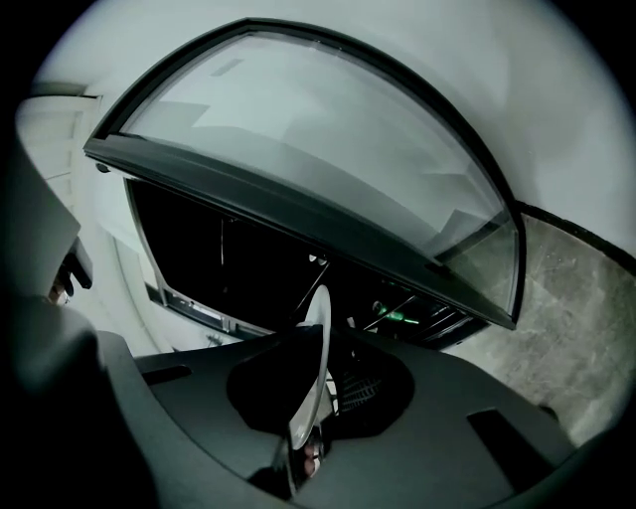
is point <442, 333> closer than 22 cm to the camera No.
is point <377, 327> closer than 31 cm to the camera No.
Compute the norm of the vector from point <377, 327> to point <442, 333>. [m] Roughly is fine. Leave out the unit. 0.28
